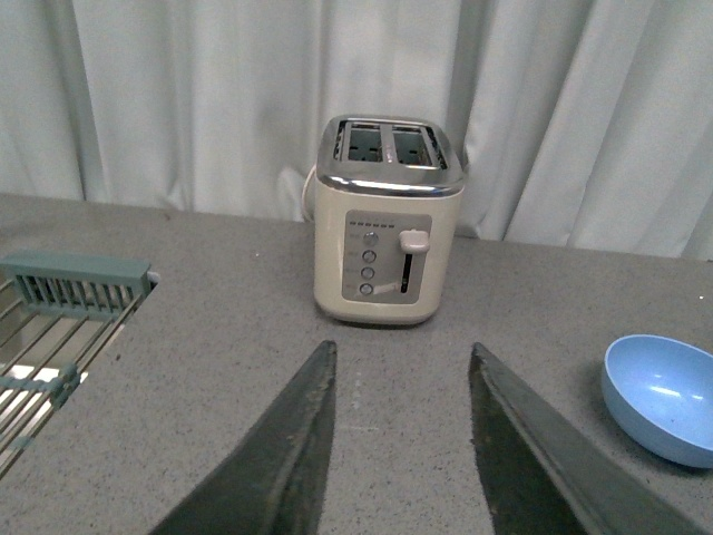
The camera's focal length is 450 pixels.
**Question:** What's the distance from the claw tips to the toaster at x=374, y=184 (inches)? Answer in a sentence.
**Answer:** That's about 12.9 inches.

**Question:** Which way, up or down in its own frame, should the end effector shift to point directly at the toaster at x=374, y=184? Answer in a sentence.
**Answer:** Move down.

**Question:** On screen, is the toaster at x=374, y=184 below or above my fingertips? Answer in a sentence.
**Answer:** In the picture, the toaster at x=374, y=184 is above the fingertips.

